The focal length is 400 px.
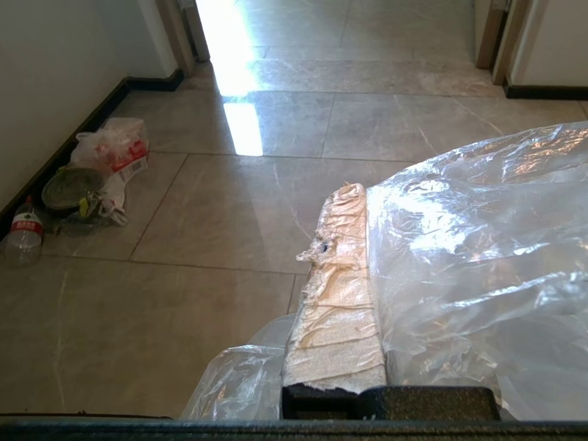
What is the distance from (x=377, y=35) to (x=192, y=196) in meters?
1.153

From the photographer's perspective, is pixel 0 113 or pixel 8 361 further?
pixel 0 113

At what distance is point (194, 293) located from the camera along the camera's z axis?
89.5 cm

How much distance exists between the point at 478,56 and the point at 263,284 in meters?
1.182

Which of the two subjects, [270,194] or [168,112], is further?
[168,112]

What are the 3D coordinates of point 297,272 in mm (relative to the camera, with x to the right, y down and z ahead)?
(8, 119, 898)

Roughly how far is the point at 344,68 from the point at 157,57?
68.4 centimetres

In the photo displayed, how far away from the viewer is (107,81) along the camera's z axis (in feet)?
4.730

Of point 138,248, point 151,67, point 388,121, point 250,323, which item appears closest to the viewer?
point 250,323

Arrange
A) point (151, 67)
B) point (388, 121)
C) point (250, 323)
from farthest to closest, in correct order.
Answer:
point (151, 67), point (388, 121), point (250, 323)

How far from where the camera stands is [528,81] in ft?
4.082

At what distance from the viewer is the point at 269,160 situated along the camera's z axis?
3.883ft

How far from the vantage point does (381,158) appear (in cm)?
113.4

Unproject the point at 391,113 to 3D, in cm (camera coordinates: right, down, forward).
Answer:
(32.2, -35.6, 129.2)

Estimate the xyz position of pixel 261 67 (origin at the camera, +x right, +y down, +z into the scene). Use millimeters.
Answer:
(-129, -611, 1601)

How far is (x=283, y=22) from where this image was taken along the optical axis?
6.244 ft

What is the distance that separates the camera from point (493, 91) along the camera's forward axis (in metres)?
1.319

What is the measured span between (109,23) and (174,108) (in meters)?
0.340

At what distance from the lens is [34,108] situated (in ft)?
3.819

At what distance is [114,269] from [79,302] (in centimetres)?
9.8

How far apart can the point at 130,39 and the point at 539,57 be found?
136.5 cm

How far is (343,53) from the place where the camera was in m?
1.625

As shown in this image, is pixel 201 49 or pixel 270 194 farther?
pixel 201 49
